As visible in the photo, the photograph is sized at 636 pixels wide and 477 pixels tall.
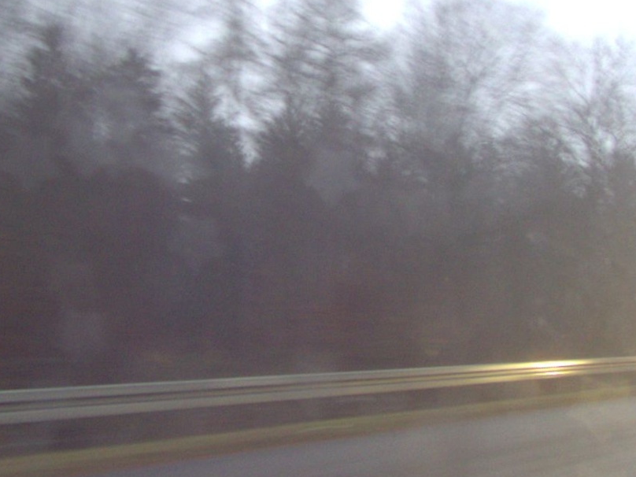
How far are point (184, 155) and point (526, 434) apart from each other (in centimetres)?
1335

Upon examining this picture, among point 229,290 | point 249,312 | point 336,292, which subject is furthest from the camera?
point 229,290

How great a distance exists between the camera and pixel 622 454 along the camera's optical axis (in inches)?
362

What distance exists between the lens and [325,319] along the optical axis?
1871 cm

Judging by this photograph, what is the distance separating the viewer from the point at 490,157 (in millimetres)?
45555

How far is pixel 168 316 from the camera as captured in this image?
13.5 meters

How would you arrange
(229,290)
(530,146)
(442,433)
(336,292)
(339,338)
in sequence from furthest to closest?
(229,290) → (530,146) → (336,292) → (339,338) → (442,433)

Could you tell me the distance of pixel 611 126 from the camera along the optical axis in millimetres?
61366

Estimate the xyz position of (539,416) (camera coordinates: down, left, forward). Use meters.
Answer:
(2.63, -3.32, 12.21)

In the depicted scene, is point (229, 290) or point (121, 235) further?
point (229, 290)

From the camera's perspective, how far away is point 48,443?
11.8m

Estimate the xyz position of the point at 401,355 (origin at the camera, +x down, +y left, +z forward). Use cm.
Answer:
(258, -184, 1803)

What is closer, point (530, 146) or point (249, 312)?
point (249, 312)

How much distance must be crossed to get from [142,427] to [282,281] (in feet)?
77.3

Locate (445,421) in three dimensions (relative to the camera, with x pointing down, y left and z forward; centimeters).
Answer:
(255, -180, 1137)

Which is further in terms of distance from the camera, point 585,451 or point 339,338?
point 339,338

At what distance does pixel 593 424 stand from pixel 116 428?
25.3 feet

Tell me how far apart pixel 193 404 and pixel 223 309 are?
46.3 m

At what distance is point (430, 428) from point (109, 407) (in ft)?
15.5

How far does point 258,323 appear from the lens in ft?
122

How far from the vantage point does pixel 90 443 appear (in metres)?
12.7

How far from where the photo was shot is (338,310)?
18.9 metres

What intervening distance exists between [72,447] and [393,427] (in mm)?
5158
